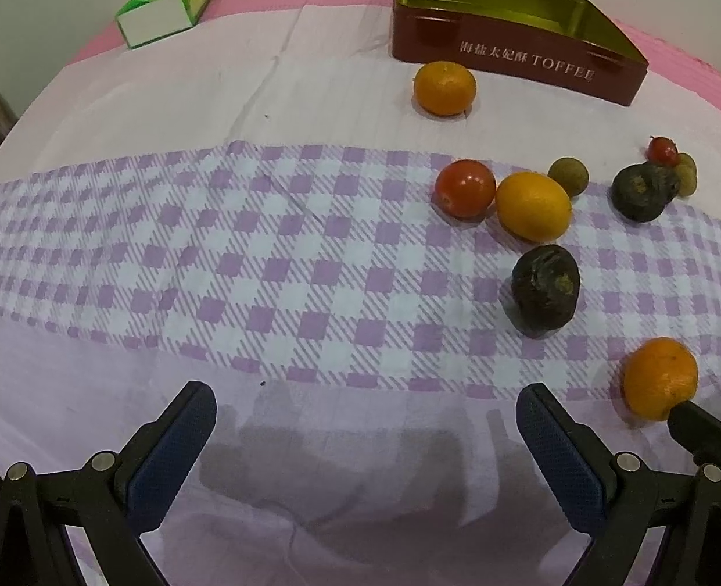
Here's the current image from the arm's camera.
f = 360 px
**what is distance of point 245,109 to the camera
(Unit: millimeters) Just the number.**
221

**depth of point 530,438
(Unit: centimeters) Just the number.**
9.5

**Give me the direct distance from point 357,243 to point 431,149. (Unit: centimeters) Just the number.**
8.0

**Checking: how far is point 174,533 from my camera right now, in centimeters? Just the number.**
11.6

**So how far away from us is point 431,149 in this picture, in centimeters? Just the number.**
19.8

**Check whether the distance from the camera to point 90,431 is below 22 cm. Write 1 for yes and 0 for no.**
1

